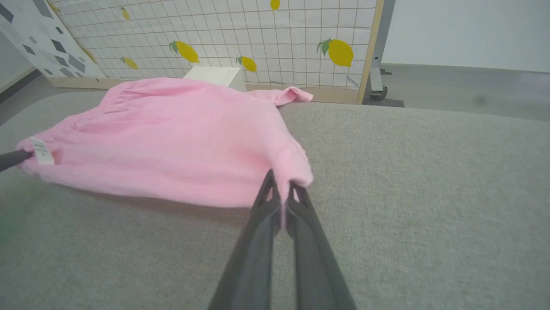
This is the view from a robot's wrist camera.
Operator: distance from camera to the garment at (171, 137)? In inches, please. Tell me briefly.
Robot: 9.0in from the camera.
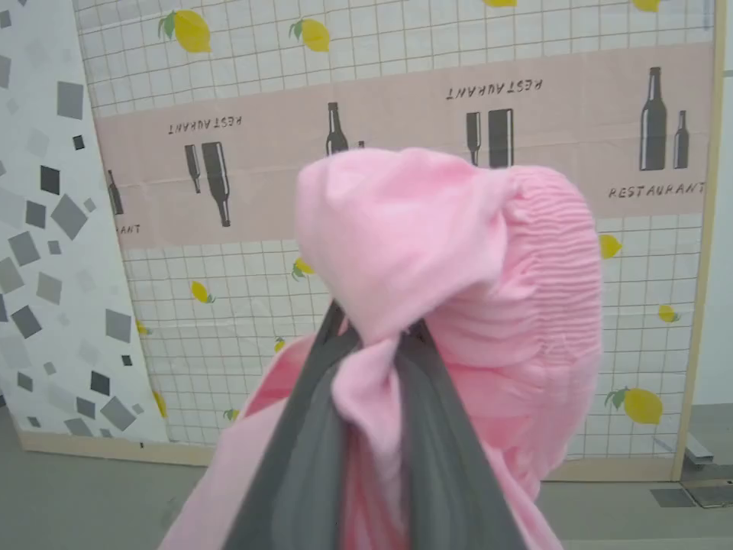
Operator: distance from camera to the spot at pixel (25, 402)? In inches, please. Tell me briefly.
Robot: 41.7in from the camera.
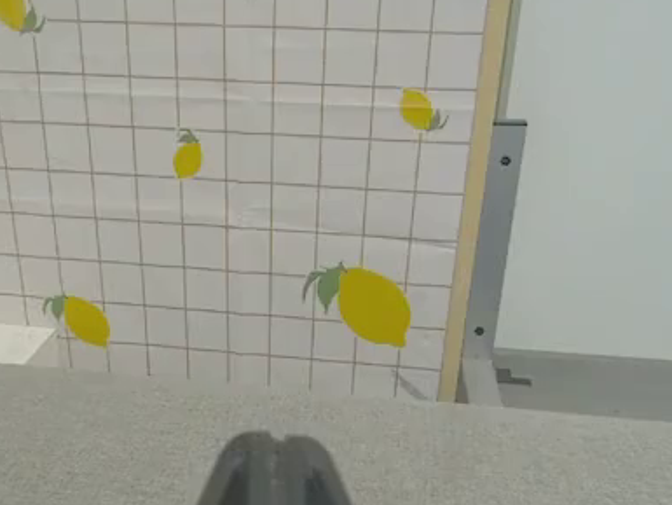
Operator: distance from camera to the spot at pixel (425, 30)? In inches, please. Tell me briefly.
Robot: 33.4in from the camera.
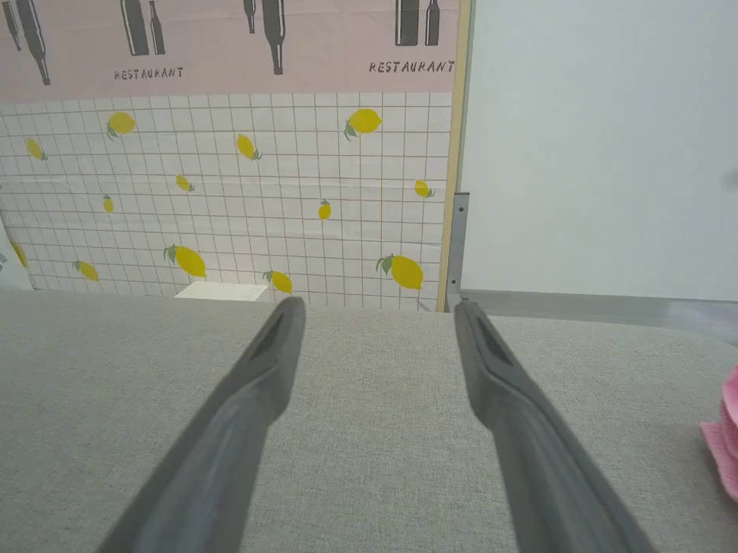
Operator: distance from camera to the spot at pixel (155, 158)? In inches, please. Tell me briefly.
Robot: 36.2in from the camera.
